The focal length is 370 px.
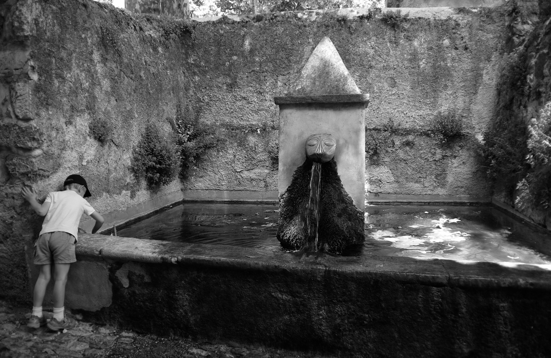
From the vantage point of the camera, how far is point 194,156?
22.6 ft

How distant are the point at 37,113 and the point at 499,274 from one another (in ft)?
11.9

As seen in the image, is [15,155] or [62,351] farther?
[15,155]

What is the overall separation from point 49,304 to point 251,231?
2142 millimetres

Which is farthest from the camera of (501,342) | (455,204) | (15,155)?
(455,204)

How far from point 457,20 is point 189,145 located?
5104 mm

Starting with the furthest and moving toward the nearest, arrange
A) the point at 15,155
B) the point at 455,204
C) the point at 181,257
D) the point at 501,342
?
the point at 455,204 > the point at 15,155 > the point at 181,257 > the point at 501,342

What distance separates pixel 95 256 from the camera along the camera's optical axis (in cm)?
251

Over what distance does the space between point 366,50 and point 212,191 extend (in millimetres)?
3777

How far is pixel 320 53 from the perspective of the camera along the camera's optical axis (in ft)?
11.4

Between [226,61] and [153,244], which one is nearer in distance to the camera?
[153,244]

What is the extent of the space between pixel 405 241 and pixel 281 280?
212 centimetres

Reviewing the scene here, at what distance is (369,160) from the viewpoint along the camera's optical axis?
21.7ft

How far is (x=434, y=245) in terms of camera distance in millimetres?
3746

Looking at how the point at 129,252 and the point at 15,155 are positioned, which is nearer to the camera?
the point at 129,252

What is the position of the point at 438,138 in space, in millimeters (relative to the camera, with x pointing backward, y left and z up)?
(-6395, -2807, 692)

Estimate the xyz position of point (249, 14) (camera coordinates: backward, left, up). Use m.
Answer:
(-6.80, 0.47, 3.00)

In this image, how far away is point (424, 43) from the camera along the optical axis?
6410 mm

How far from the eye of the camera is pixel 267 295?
2.22m

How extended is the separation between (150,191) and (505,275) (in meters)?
5.01

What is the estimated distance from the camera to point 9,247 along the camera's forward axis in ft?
9.30

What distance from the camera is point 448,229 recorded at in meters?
4.46

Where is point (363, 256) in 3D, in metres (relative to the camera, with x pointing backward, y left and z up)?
(-2.32, -0.55, -0.48)
